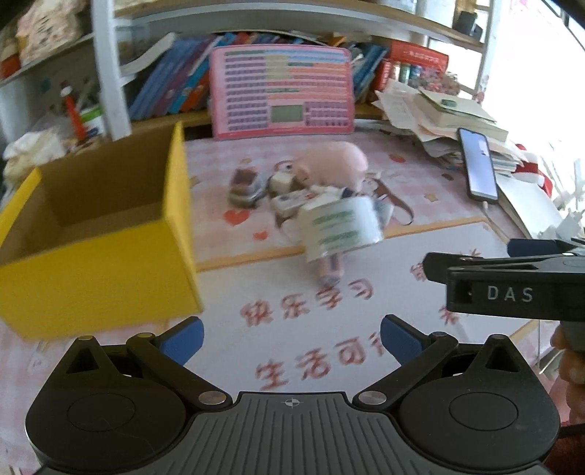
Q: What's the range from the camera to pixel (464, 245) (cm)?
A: 34.3 cm
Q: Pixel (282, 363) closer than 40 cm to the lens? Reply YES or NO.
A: YES
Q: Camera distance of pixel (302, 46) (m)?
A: 0.483 m
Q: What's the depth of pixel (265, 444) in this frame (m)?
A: 0.045 m
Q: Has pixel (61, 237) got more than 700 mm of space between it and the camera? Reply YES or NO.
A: NO
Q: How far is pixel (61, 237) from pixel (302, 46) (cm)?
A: 60.2 cm
